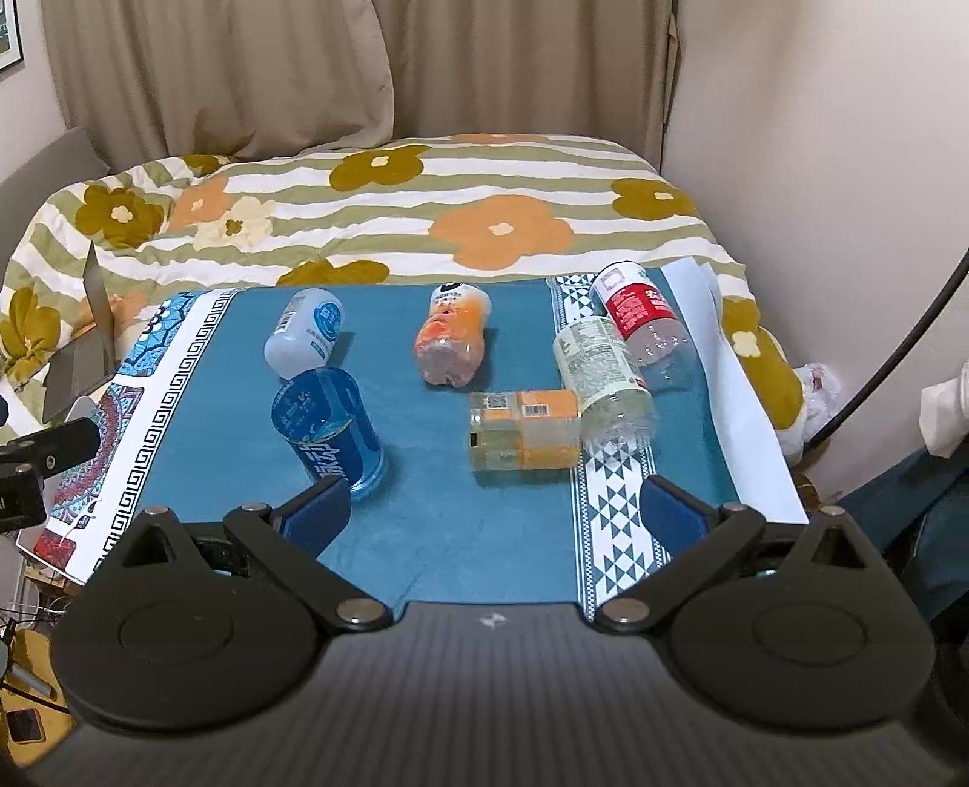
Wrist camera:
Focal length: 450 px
1. If the orange-printed bottle seen at column 516, row 430 stays put and the white bottle seen at column 301, row 342 is nudged sideways toward it, is the white bottle seen at column 301, row 342 nudged right or left?
A) right B) left
A)
2. Which edge of the image, left or right, should be trimmed inward to remove the white bottle seen at column 301, row 342 while keeping the orange-printed bottle seen at column 516, row 430?
A) right B) left
B)
